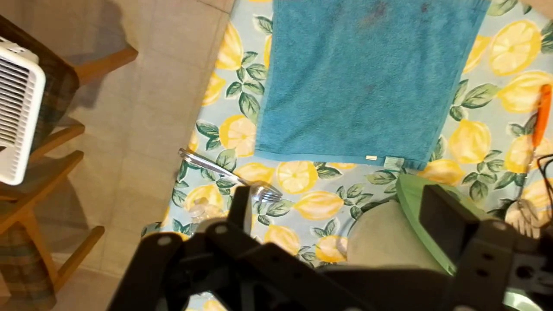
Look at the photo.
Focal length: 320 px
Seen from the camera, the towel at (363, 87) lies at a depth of 50.3 cm.
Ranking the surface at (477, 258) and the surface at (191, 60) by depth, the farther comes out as the surface at (191, 60).
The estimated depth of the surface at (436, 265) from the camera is 42.1 cm.
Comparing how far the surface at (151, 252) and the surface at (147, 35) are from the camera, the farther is the surface at (147, 35).
